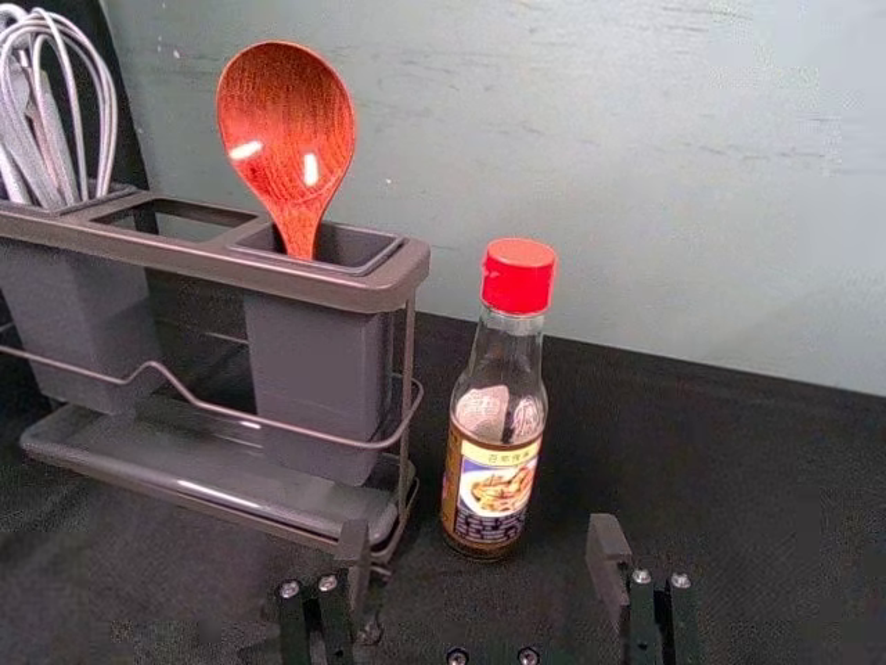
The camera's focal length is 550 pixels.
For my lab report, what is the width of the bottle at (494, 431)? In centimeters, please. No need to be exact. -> 4 cm
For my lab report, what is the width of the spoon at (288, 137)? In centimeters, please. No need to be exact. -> 6 cm
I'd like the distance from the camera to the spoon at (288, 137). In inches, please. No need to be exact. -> 10 in
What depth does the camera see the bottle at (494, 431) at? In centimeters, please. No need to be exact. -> 24 cm
